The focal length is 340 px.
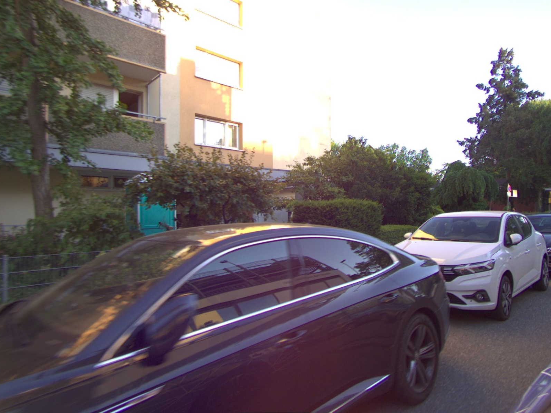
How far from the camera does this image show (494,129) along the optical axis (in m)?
38.9

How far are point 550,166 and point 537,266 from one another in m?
37.8

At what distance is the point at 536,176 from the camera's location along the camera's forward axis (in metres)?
36.1

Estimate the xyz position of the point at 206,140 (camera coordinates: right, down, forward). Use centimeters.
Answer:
(-299, -276, 1488)

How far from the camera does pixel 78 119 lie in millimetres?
5748

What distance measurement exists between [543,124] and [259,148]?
110ft

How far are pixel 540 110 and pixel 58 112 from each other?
46571 millimetres

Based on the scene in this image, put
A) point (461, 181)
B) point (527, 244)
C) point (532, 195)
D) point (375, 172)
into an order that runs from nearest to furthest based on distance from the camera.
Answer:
point (527, 244) → point (375, 172) → point (461, 181) → point (532, 195)

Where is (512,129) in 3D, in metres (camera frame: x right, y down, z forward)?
(28.05, -8.81, 40.27)

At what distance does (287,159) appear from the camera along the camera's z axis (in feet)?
61.7

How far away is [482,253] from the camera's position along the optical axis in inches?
184

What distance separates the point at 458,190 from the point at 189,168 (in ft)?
116

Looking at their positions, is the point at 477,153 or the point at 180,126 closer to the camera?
the point at 180,126

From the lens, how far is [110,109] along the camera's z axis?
5.99 meters

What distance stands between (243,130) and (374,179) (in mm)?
6281

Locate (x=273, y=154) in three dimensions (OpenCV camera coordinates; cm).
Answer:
(-8, -265, 1815)

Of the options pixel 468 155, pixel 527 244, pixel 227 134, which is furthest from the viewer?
pixel 468 155

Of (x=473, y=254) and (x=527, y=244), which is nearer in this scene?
(x=473, y=254)

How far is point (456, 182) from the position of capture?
117 ft

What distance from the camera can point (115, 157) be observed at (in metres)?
9.76

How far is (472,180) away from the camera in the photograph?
33.2 m

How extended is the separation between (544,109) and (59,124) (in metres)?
44.5

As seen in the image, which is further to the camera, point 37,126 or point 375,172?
point 375,172
